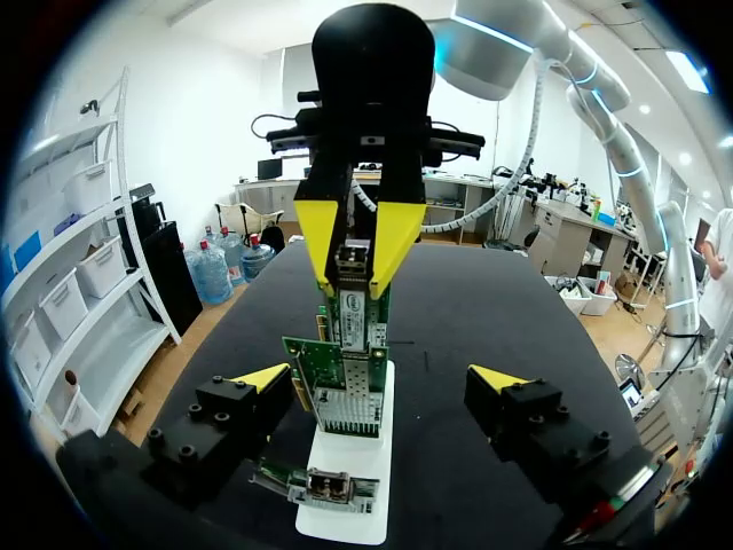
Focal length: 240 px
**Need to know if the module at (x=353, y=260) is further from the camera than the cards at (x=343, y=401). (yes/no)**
No

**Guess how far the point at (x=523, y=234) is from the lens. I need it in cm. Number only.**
196.5

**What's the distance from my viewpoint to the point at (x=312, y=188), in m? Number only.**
0.127

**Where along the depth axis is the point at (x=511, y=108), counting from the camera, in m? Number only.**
2.082

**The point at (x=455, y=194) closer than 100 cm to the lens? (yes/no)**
No

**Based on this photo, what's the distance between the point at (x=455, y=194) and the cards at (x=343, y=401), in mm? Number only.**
2831

